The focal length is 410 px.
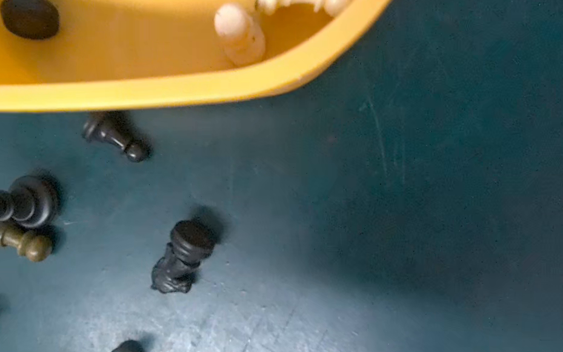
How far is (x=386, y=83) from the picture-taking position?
165 mm

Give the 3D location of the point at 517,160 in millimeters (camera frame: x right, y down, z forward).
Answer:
(87, -4, 160)

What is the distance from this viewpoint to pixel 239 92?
0.328 feet

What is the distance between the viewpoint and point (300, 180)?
0.167 m

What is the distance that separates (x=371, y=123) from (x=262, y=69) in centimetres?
7.7

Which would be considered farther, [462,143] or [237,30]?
[462,143]

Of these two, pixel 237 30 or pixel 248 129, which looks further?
pixel 248 129

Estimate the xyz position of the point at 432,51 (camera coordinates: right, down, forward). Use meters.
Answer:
(0.055, -0.041, 0.164)

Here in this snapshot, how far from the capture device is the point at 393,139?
0.538ft

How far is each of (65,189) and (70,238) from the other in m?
0.020

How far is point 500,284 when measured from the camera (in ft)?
0.522

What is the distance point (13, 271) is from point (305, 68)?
0.538ft

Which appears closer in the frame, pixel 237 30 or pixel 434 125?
pixel 237 30

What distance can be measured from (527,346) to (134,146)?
0.172 meters

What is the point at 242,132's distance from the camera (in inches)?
6.67

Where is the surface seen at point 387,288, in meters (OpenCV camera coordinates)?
(0.042, 0.043, 0.162)

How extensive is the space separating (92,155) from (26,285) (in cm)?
6.5

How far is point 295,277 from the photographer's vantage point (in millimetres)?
166

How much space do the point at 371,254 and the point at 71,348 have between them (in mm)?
140

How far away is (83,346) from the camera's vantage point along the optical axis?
0.173 m

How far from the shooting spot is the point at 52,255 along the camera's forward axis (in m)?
0.175
